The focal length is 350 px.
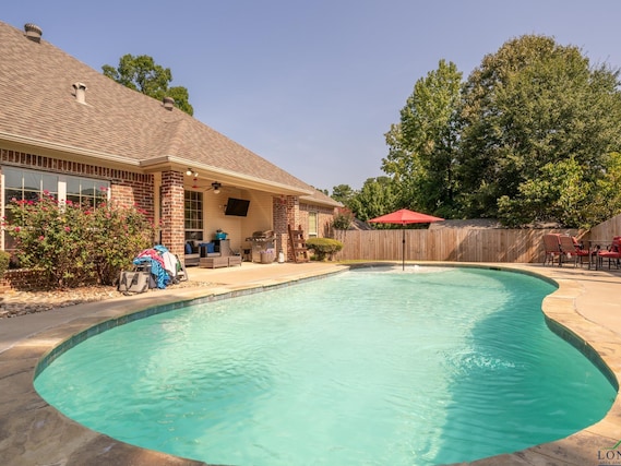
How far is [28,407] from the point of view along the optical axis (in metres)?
2.19

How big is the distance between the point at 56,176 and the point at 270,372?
23.5ft

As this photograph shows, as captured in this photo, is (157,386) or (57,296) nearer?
(157,386)

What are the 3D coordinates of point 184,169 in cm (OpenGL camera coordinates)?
(-336, 170, -957)

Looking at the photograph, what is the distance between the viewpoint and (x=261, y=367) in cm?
400

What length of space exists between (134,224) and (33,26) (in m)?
8.40

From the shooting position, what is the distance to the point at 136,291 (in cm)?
692

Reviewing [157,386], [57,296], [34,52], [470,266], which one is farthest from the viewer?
[470,266]

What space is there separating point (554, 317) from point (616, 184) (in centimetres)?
1423

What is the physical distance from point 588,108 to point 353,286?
16.8 meters

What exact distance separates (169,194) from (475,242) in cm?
1296

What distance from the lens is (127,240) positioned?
7.46 m

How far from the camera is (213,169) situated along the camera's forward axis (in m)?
10.2

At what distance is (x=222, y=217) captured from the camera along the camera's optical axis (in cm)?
1438

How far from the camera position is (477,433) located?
2577 millimetres

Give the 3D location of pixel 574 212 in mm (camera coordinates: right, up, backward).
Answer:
(11277, 885, -14600)

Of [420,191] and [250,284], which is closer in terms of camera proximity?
[250,284]

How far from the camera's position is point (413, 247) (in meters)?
16.9

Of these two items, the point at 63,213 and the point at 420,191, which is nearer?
the point at 63,213

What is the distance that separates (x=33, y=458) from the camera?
1689mm

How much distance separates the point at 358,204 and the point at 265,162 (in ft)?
51.4

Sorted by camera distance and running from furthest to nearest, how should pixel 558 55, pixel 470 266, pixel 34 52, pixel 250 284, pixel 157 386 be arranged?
pixel 558 55, pixel 470 266, pixel 34 52, pixel 250 284, pixel 157 386

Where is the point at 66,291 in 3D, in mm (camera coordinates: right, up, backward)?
(-4548, -1098, -6717)
